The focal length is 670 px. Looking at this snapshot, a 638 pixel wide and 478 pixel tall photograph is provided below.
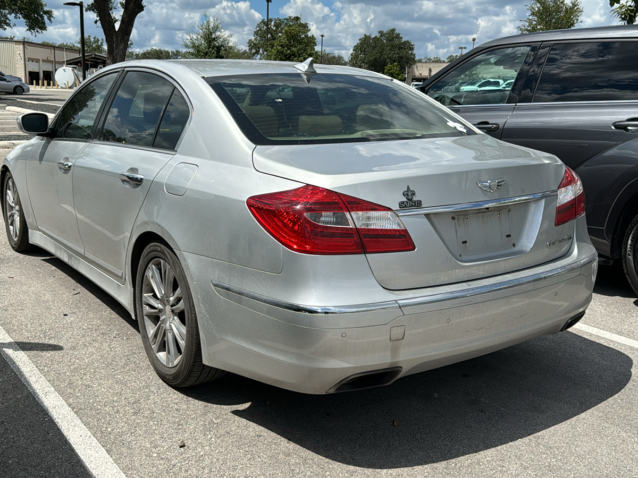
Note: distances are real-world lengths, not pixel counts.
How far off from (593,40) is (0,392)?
4.87 metres

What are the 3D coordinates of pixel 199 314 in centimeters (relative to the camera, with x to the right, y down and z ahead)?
(-54, 34, 302)

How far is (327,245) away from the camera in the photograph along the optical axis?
2.58m

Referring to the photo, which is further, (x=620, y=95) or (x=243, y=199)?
(x=620, y=95)

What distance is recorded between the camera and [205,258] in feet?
9.62

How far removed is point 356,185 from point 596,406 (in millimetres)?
1782

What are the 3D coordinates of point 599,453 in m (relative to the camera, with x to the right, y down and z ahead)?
(1.21, 0.93, 2.93)

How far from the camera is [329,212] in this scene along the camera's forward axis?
2598mm

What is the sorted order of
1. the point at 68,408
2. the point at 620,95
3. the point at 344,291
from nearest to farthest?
the point at 344,291, the point at 68,408, the point at 620,95

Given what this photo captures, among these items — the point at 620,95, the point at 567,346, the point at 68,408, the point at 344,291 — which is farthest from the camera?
the point at 620,95

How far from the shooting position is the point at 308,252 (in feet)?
8.43

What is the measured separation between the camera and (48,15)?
131ft

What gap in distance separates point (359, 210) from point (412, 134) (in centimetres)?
94

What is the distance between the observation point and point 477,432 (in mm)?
3093

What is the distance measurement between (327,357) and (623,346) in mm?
2468

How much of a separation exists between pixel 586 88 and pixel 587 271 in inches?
98.2

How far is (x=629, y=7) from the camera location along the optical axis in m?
9.65

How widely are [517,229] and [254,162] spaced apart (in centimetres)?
121

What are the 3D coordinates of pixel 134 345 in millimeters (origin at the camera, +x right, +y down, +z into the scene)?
(-1101, 635, 3963)

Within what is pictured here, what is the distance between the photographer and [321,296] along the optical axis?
2560mm

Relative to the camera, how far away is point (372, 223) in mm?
2630

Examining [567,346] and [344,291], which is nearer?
[344,291]

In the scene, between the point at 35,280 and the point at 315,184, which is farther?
the point at 35,280
